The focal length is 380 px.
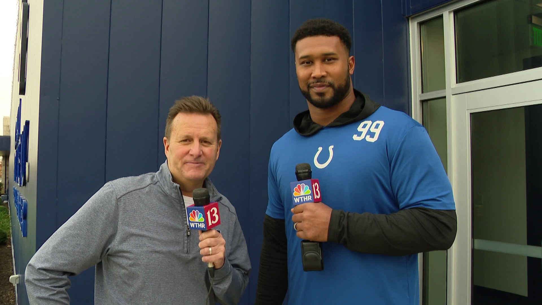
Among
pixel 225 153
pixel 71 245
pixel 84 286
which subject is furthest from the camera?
pixel 225 153

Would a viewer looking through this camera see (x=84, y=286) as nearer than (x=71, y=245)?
No

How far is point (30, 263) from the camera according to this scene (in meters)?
1.33

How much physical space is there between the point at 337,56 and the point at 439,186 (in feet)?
2.10

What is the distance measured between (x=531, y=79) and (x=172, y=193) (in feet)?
8.97

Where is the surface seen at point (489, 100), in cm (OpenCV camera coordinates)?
(176, -42, 308)

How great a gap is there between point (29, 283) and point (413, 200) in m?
1.36

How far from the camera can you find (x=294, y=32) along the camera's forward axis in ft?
10.3

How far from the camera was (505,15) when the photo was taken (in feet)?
10.2

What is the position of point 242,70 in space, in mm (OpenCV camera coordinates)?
(-215, -612, 2861)

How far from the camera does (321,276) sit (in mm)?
1495

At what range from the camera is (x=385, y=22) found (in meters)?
3.60

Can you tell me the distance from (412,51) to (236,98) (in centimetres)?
196

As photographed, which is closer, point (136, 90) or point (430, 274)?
point (136, 90)

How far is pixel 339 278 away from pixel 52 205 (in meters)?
1.65

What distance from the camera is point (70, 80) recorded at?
2.23m

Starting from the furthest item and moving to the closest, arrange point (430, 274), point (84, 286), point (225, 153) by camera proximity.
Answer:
1. point (430, 274)
2. point (225, 153)
3. point (84, 286)

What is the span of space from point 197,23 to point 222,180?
1123 mm

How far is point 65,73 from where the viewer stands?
7.27 ft

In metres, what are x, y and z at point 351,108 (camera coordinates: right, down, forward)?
(0.33, -0.18, 1.58)

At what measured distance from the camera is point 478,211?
10.4 feet

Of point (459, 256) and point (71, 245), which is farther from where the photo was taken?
point (459, 256)

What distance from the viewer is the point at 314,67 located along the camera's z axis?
1554 mm
